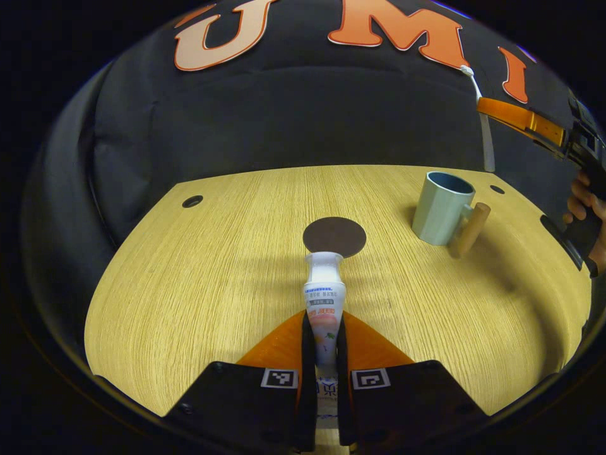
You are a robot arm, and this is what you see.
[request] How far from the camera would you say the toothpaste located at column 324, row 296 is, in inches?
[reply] 4.6 in.
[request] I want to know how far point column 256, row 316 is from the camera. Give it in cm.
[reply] 20.0 cm.
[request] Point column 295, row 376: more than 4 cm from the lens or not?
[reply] Yep.
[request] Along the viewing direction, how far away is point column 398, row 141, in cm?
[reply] 45.5 cm.
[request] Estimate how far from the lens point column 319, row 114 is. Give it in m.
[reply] 0.435 m.
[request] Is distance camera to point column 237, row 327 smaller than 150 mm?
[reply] Nope.
